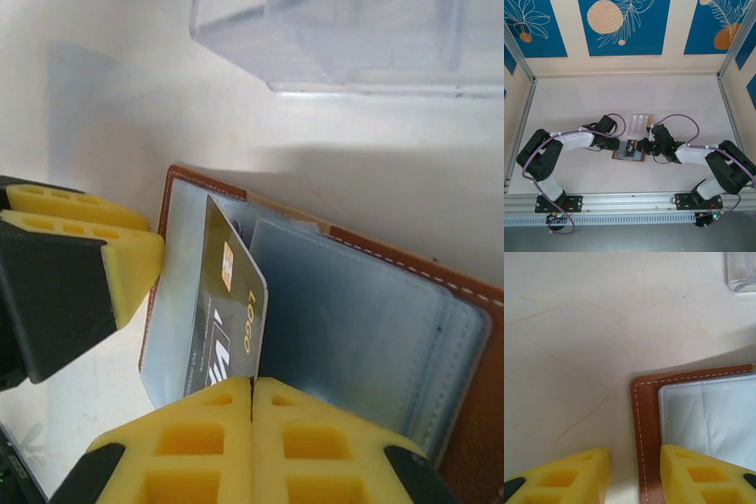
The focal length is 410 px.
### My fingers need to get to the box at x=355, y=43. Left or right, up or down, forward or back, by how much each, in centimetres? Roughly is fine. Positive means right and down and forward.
[3, -7, 6]

